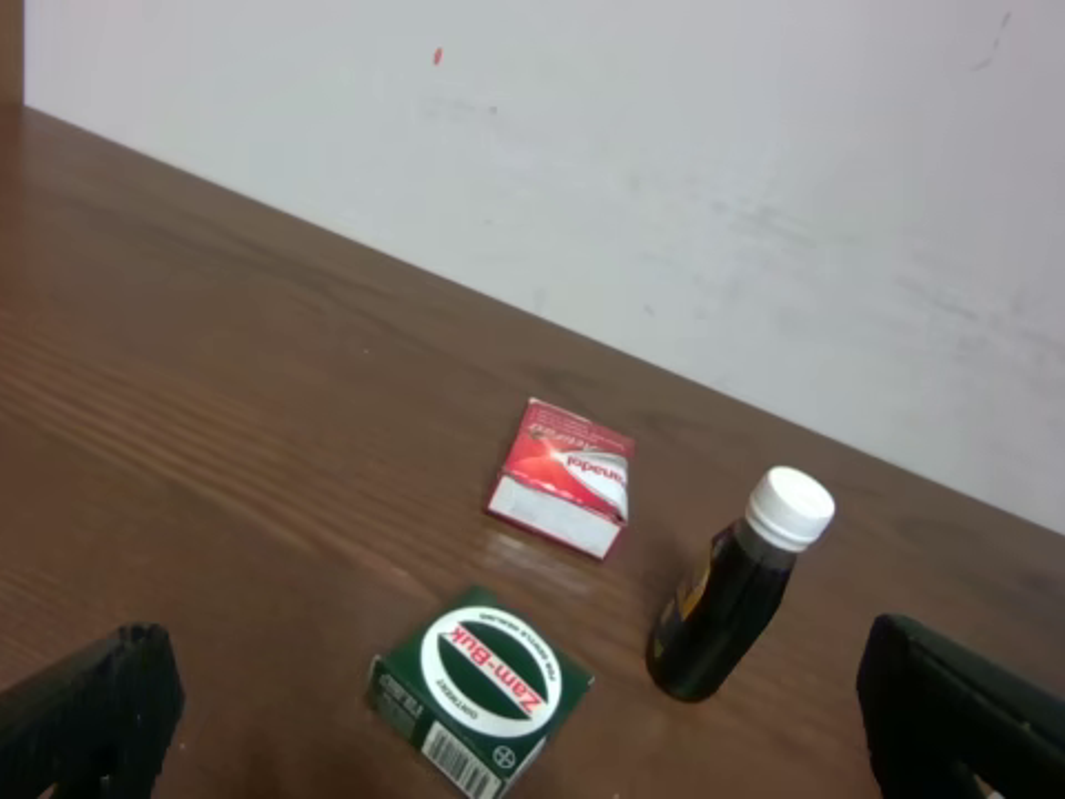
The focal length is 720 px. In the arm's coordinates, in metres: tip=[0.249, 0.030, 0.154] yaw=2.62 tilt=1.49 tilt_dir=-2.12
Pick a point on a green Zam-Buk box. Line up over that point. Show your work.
Green Zam-Buk box: at (475, 686)
Going straight down, the gripper lands: below the picture
Offset right in the picture ≈ 0.040 m
Offset up in the picture ≈ 0.104 m
Picture right, in the arm's axes = (cos(yaw), sin(yaw)) = (cos(2.62), sin(2.62)) = (-0.867, 0.498)
Picture up, in the arm's axes = (-sin(yaw), cos(yaw)) = (-0.498, -0.867)
Move = offset right × picture right + offset up × picture up = 0.040 × (-0.867, 0.498) + 0.104 × (-0.498, -0.867) = (-0.086, -0.070) m
New position = tip + move = (0.249, 0.030) + (-0.086, -0.070) = (0.163, -0.040) m
Length of the move = √((-0.086)² + (-0.070)²) = 0.111 m
Lined up to begin with (within 0.02 m)? 0.111 ≥ 0.02, so no
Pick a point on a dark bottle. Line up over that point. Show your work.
Dark bottle: at (722, 609)
Going straight down, the gripper lands: below the picture
Offset right in the picture ≈ 0.136 m
Offset up in the picture ≈ 0.146 m
Picture right, in the arm's axes = (cos(yaw), sin(yaw)) = (cos(2.62), sin(2.62)) = (-0.867, 0.498)
Picture up, in the arm's axes = (-sin(yaw), cos(yaw)) = (-0.498, -0.867)
Move = offset right × picture right + offset up × picture up = 0.136 × (-0.867, 0.498) + 0.146 × (-0.498, -0.867) = (-0.191, -0.059) m
New position = tip + move = (0.249, 0.030) + (-0.191, -0.059) = (0.058, -0.029) m
Length of the move = √((-0.191)² + (-0.059)²) = 0.200 m
Lined up to begin with (within 0.02 m)? 0.200 ≥ 0.02, so no
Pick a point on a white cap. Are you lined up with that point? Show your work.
White cap: at (790, 500)
Going straight down, the gripper lands: below the picture
Offset right in the picture ≈ 0.138 m
Offset up in the picture ≈ 0.154 m
Picture right, in the arm's axes = (cos(yaw), sin(yaw)) = (cos(2.62), sin(2.62)) = (-0.867, 0.498)
Picture up, in the arm's axes = (-sin(yaw), cos(yaw)) = (-0.498, -0.867)
Move = offset right × picture right + offset up × picture up = 0.138 × (-0.867, 0.498) + 0.154 × (-0.498, -0.867) = (-0.196, -0.065) m
New position = tip + move = (0.249, 0.030) + (-0.196, -0.065) = (0.053, -0.035) m
Length of the move = √((-0.196)² + (-0.065)²) = 0.206 m
Lined up (within 0.02 m)? 0.206 ≥ 0.02, so no
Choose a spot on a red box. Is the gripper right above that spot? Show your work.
Red box: at (564, 484)
Going straight down, the gripper lands: below the picture
Offset right in the picture ≈ 0.081 m
Offset up in the picture ≈ 0.230 m
Picture right, in the arm's axes = (cos(yaw), sin(yaw)) = (cos(2.62), sin(2.62)) = (-0.867, 0.498)
Picture up, in the arm's axes = (-sin(yaw), cos(yaw)) = (-0.498, -0.867)
Move = offset right × picture right + offset up × picture up = 0.081 × (-0.867, 0.498) + 0.230 × (-0.498, -0.867) = (-0.185, -0.159) m
New position = tip + move = (0.249, 0.030) + (-0.185, -0.159) = (0.064, -0.129) m
Length of the move = √((-0.185)² + (-0.159)²) = 0.244 m
Lined up (within 0.02 m)? 0.244 ≥ 0.02, so no
